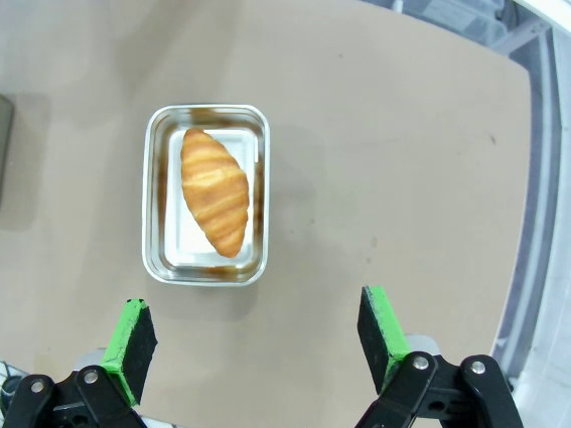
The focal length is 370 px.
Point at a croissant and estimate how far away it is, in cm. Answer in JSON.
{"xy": [213, 179], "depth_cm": 36.6}
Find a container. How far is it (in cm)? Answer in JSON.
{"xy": [178, 254], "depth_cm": 41.6}
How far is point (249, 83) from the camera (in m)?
0.418
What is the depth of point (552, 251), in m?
1.266
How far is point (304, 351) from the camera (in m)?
0.415
